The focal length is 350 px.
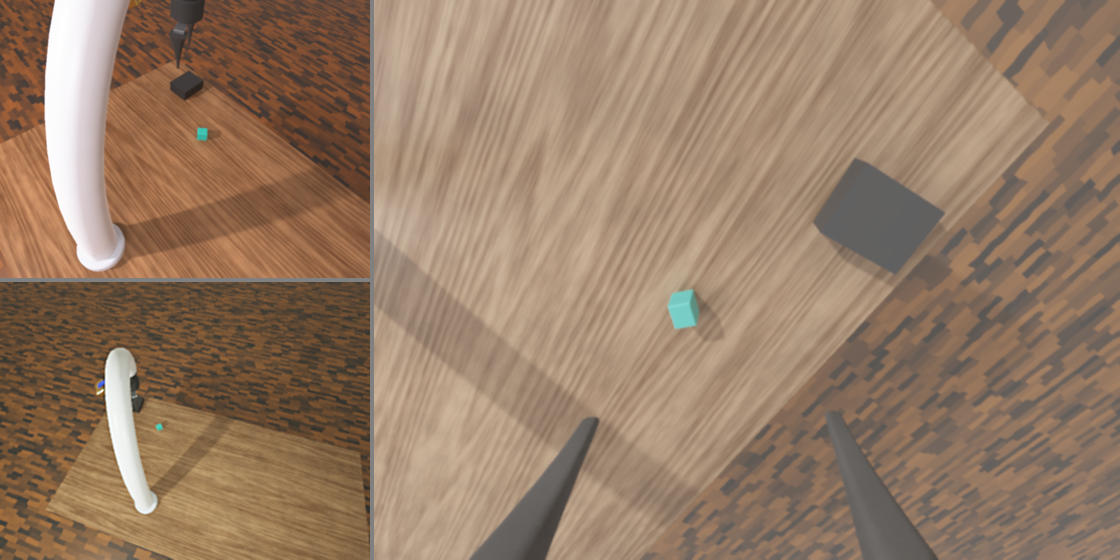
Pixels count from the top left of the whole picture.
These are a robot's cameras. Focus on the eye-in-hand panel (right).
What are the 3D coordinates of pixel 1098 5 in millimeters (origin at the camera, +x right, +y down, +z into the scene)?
(826, -642, 812)

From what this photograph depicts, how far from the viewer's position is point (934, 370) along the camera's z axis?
1277 millimetres

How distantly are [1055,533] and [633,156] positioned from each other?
2.660m

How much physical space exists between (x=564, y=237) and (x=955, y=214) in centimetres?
35.9

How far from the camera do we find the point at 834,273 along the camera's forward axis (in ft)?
1.118

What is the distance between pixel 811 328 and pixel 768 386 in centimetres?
9.1

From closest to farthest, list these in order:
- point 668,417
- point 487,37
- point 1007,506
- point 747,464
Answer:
point 487,37 < point 668,417 < point 747,464 < point 1007,506

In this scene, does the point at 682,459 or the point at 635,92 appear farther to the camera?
the point at 682,459

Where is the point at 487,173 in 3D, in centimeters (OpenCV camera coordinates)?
(-21.7, -8.9, 28.9)

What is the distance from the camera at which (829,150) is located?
0.954 feet

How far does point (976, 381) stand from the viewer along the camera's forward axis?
1.307 m

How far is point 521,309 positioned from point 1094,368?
1833mm

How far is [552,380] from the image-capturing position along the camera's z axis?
1.265 ft

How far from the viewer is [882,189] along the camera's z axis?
0.274 m

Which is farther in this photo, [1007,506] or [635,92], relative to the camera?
[1007,506]

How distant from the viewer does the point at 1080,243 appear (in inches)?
42.31

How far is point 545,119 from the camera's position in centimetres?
27.3

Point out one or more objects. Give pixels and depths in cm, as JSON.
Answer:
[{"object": "block", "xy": [683, 309], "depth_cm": 32.0}]
